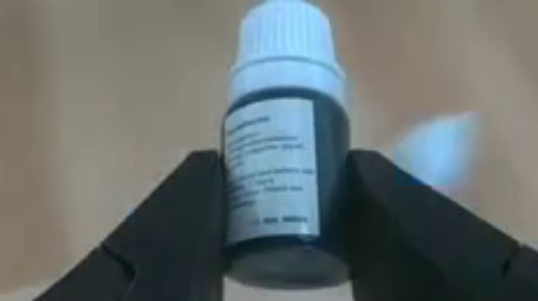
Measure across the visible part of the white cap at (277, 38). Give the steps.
Actual span ≈ 1.4 cm
Edges: (240, 38), (333, 40)
Span in pixels = √((333 − 240)² + (40 − 38)²) = 93 px
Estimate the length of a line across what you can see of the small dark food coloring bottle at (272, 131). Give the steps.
Actual span ≈ 1.7 cm
Edges: (223, 131), (349, 131)
Span in pixels = 349 − 223 = 126 px
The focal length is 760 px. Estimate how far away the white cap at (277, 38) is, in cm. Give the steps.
Depth = focal length × actual span ÷ span in pixels = 760 × 1.4 ÷ 93 = 11.4 cm
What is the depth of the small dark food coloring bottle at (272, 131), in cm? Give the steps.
Depth = focal length × actual span ÷ span in pixels = 760 × 1.7 ÷ 126 = 10.3 cm
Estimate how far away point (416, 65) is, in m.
0.215
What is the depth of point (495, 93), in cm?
21.0
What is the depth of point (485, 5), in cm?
22.9
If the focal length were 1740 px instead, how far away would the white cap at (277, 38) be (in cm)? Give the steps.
Depth = focal length × actual span ÷ span in pixels = 1740 × 1.4 ÷ 93 = 26.2 cm
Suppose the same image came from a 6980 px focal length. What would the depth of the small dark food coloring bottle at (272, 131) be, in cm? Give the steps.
Depth = focal length × actual span ÷ span in pixels = 6980 × 1.7 ÷ 126 = 94.2 cm
